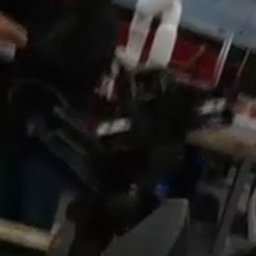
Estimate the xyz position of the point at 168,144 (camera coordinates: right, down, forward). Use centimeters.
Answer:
(5.3, 2.1, 66.4)

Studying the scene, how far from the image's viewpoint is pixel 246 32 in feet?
16.13

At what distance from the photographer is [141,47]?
100.72 inches

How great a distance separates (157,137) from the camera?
2.111 ft

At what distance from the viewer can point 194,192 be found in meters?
2.85

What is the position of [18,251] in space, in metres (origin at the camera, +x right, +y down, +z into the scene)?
(-0.167, 0.195, 0.847)

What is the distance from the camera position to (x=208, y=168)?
2.81m

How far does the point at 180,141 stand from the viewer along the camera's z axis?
668 millimetres

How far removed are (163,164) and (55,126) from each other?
29.8 centimetres

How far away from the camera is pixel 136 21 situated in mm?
2547

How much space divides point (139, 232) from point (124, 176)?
65.4cm

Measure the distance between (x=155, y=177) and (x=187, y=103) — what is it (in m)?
0.13

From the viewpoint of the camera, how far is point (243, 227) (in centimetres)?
300.5
